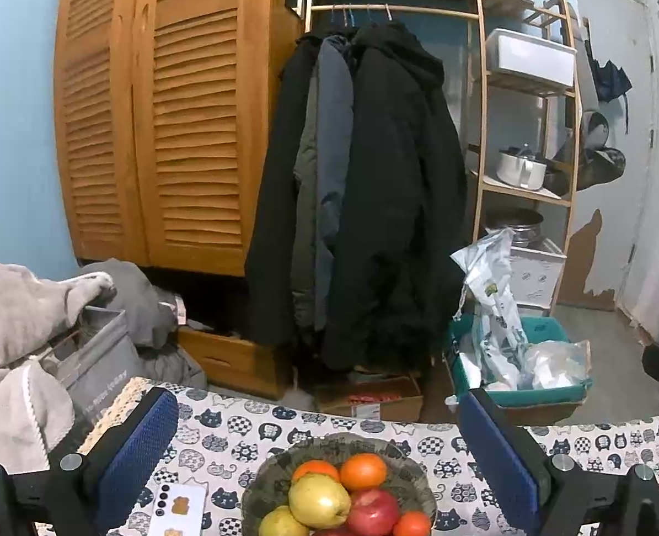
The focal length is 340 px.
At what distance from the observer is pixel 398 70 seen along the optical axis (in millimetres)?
601

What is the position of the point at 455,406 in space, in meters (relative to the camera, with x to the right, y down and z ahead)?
(0.262, 0.279, 0.623)

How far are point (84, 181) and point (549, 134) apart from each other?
1.517 m

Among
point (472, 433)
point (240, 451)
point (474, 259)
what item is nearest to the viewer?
point (472, 433)

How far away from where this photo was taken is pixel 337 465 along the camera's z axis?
43.7 centimetres

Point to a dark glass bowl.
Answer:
(414, 470)

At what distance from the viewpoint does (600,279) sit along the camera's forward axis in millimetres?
1514

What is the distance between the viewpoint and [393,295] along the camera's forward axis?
769 mm

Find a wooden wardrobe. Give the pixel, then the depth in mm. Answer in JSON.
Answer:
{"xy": [163, 102], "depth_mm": 694}

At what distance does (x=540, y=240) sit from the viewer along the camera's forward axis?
891 mm

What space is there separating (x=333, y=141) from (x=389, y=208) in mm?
168

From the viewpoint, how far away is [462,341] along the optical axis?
0.791 metres

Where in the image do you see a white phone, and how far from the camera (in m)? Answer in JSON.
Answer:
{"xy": [174, 532], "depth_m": 0.305}

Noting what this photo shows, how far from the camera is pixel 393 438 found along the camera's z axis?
47.4 cm

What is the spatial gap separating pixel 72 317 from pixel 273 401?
66.3 cm

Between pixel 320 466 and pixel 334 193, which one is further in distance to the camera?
pixel 334 193

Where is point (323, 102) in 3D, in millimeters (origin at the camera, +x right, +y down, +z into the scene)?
(-8, -330, 621)

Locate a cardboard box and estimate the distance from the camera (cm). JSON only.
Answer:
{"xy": [372, 398], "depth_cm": 89.2}

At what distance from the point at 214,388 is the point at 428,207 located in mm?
862

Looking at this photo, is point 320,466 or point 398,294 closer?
point 320,466

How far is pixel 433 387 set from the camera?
79.6 centimetres
